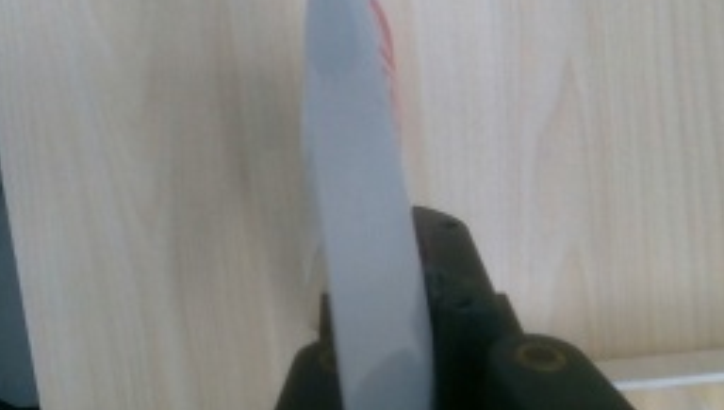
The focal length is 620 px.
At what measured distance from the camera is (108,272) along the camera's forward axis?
0.909 feet

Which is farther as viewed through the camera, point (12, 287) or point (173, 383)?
point (12, 287)

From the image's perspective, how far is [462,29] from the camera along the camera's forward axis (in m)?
0.28

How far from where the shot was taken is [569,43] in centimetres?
28.5

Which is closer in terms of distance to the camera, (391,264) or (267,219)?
(391,264)

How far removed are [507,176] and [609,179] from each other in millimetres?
49

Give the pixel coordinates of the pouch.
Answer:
(360, 227)

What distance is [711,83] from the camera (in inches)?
11.49

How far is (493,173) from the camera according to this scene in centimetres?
28.7

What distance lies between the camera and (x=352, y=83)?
7.2 centimetres

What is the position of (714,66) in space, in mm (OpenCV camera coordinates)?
(165, -65, 291)

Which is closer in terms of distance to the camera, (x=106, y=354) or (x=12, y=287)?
(x=106, y=354)

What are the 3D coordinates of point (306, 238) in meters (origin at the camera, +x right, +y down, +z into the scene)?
(-0.025, 0.016, 0.282)

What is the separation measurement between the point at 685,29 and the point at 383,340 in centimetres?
28.2

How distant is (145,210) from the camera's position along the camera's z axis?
0.28 m

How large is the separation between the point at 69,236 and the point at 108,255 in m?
0.02

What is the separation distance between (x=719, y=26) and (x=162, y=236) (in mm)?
276

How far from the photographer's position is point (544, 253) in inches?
11.50
